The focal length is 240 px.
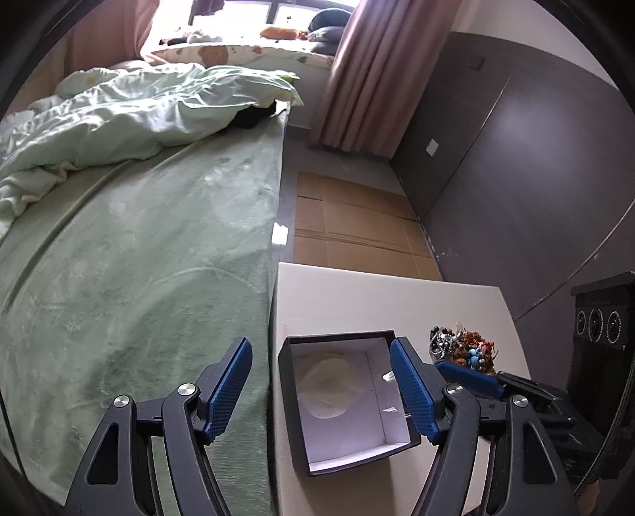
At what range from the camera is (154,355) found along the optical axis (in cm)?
19.0

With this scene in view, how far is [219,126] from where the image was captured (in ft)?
1.470

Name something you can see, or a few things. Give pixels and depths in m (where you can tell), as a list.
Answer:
- white table [357, 294]: 0.305 m
- dark wall [516, 158]
- rumpled quilt [118, 114]
- green sheet [138, 258]: 0.244 m

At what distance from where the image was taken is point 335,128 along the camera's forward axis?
4.295 feet

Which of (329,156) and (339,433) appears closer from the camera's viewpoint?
(339,433)

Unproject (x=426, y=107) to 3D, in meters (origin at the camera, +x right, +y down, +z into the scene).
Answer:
(0.652, -1.033, 1.132)

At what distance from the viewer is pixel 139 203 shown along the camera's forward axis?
294 millimetres

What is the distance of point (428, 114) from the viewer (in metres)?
1.119

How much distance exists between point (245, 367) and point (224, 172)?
1.281 ft

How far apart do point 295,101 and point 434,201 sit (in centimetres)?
85.8

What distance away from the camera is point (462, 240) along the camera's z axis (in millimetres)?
918

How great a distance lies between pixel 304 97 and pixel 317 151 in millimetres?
383

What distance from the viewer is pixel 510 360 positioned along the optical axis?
302 mm

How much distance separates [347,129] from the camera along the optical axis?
1.317 metres

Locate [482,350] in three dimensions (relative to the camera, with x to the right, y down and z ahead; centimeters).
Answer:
(21.9, 10.1, 26.5)

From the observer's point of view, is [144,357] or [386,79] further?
[386,79]

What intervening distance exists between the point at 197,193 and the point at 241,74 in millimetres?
437

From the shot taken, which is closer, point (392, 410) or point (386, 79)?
point (392, 410)
